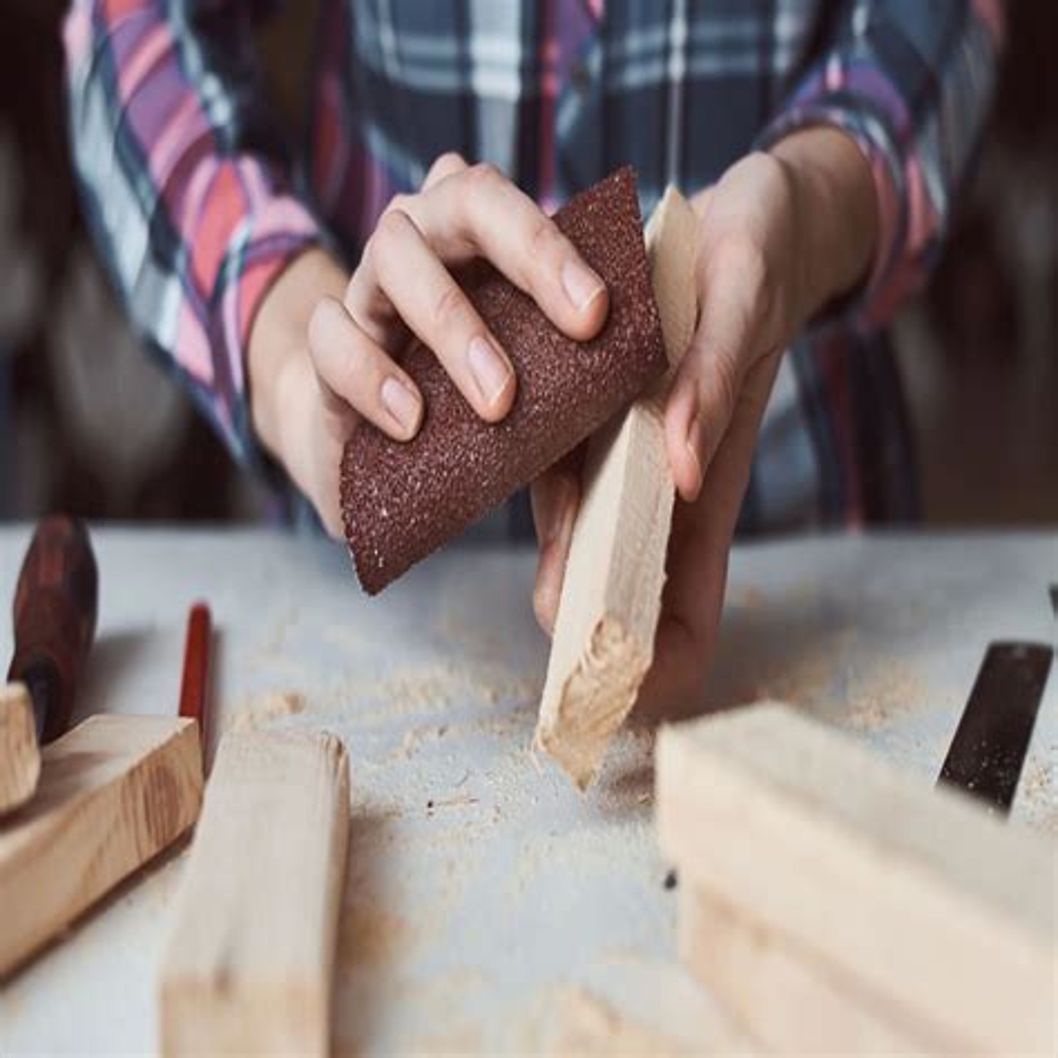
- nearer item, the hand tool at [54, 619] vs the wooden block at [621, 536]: the wooden block
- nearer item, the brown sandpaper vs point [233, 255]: the brown sandpaper
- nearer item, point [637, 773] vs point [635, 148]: point [637, 773]
